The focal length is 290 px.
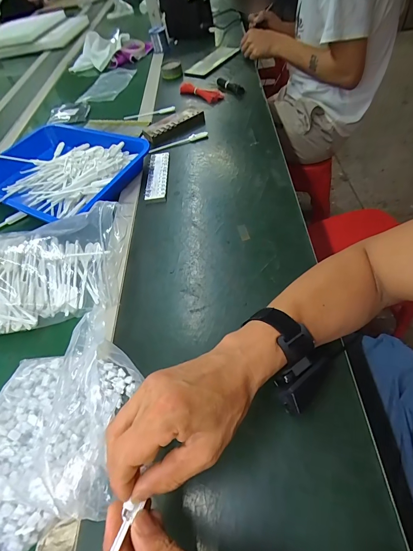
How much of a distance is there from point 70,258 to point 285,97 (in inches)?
32.76

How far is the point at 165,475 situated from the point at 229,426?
0.058m

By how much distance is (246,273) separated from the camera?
0.432 m

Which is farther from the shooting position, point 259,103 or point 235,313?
point 259,103

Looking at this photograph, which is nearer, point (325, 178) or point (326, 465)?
point (326, 465)

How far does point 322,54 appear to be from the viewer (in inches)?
28.23

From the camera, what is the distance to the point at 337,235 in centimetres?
86.8

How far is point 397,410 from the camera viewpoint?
447 mm

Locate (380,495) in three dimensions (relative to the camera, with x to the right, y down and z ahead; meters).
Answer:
(0.157, 0.200, 0.267)

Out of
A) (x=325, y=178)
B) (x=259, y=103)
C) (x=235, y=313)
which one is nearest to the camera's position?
(x=235, y=313)

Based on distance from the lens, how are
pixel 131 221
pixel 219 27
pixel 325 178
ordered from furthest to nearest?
pixel 325 178
pixel 219 27
pixel 131 221

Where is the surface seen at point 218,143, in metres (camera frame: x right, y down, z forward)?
(0.026, -0.283, 0.629)

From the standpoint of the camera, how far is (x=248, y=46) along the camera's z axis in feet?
2.424

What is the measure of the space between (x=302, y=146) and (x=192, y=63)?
1.367 ft

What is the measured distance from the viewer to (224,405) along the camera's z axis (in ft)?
0.749

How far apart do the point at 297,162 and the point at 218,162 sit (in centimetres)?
53.1

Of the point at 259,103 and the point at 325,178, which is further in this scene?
the point at 325,178

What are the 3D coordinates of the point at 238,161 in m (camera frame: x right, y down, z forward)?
(0.065, -0.227, 0.586)

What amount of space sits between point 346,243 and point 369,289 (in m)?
0.625

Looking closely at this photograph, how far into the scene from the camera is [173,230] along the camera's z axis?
50.6 cm

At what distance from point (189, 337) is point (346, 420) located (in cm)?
20.0

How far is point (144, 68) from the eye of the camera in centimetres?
88.2

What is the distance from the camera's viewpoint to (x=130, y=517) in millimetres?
219
